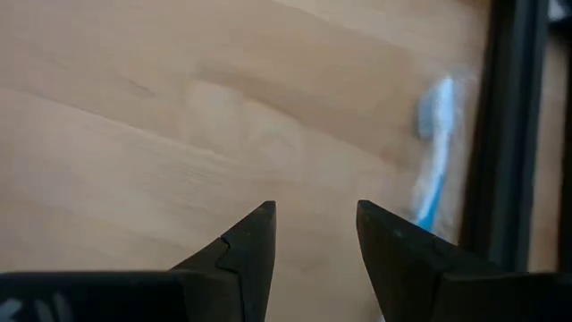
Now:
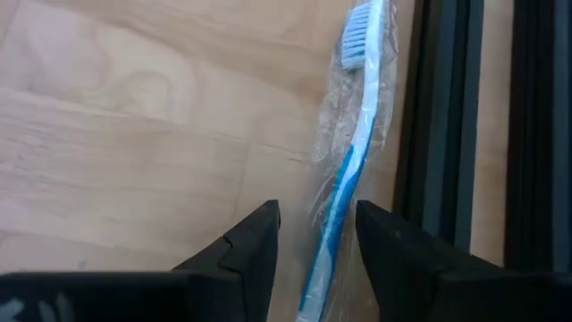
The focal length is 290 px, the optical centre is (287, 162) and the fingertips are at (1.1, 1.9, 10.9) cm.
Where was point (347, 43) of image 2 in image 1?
[422, 117]
